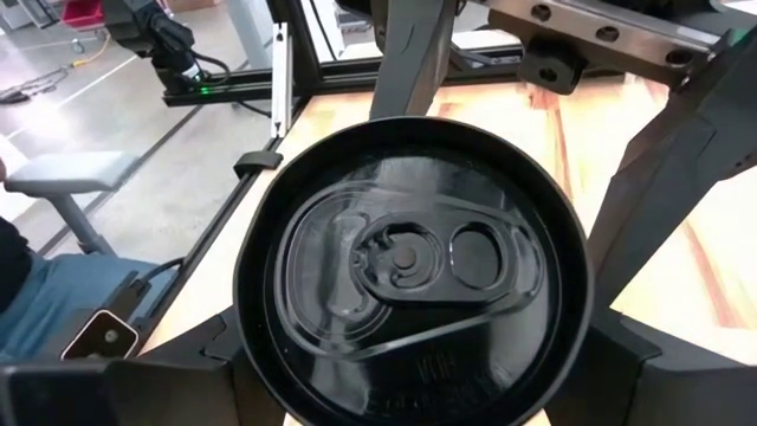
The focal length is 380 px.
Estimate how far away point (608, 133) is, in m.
0.386
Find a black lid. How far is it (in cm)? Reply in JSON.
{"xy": [411, 294], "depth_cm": 5.7}
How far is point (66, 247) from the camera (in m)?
1.851
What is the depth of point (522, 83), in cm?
48.5
